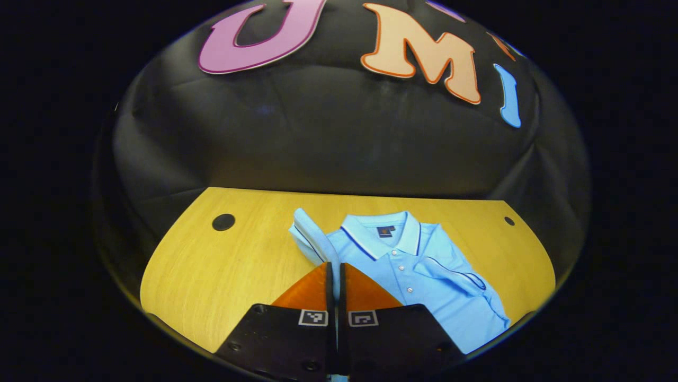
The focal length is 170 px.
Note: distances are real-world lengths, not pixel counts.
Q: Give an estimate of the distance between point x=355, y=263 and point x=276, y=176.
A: Roughly 0.276 m.
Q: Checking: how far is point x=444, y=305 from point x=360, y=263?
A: Roughly 0.172 m.
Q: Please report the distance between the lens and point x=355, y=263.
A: Roughly 0.263 m.
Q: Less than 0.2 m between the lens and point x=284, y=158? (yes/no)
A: No.
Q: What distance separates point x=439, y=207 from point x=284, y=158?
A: Roughly 0.418 m.
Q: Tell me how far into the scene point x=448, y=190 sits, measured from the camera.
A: Roughly 0.433 m.
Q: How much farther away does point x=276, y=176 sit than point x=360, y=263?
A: Roughly 0.114 m.
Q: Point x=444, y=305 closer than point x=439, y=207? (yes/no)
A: Yes.
